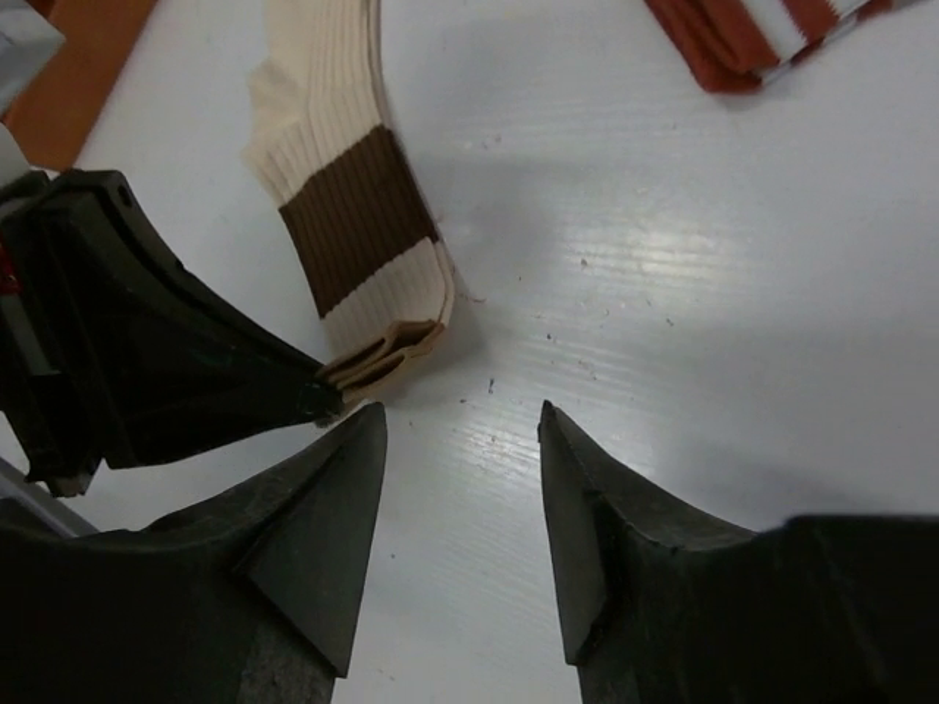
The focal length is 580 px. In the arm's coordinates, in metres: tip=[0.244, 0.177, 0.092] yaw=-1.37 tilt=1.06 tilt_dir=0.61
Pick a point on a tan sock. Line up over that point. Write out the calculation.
Tan sock: pixel (324, 153)
Going straight down, the gripper lands at: (594, 408)
Offset right in the image: about -0.144 m
Offset up in the image: about 0.127 m
Image right, in the arm's axes = (cos(yaw), sin(yaw)) = (cos(-1.37), sin(-1.37)) = (0.199, -0.980)
Image up, in the arm's axes = (-sin(yaw), cos(yaw)) = (0.980, 0.199)
Move = offset right * image right + offset up * image up = -0.144 * (0.199, -0.980) + 0.127 * (0.980, 0.199) = (0.096, 0.166) m
Goal = tip + move = (0.244, 0.177) + (0.096, 0.166) = (0.340, 0.343) m
Length of the move = sqrt(0.096^2 + 0.166^2) = 0.192 m
Lined up before the move (within 0.02 m)? 0.192 >= 0.02, so no
